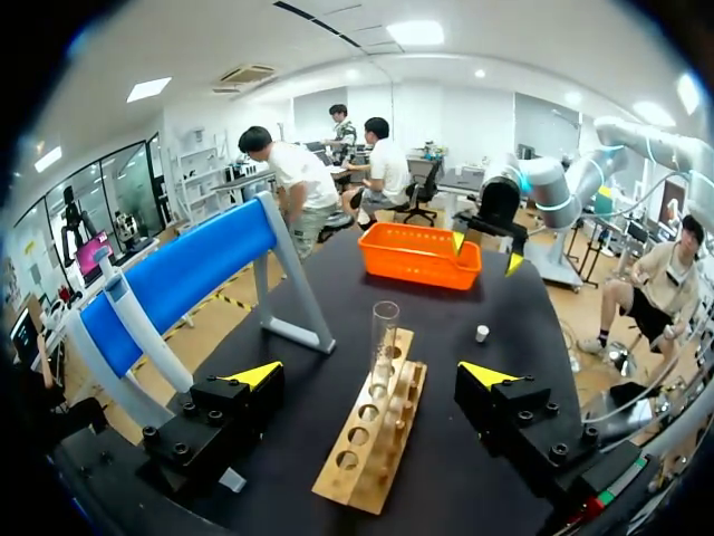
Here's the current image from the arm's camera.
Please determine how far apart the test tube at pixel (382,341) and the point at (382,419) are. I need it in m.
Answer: Around 0.099 metres, point to point.
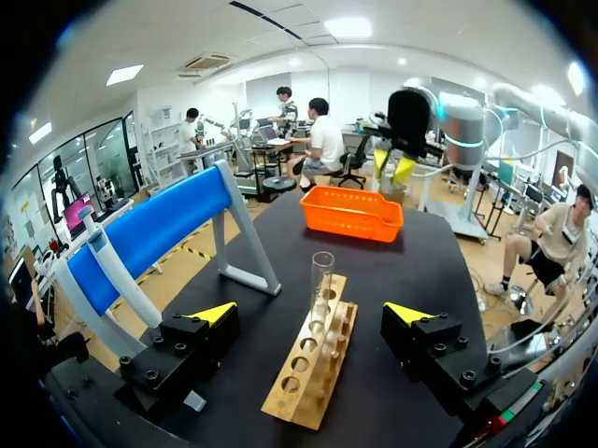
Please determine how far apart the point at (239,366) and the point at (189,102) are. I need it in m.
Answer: Around 5.573 metres, point to point.
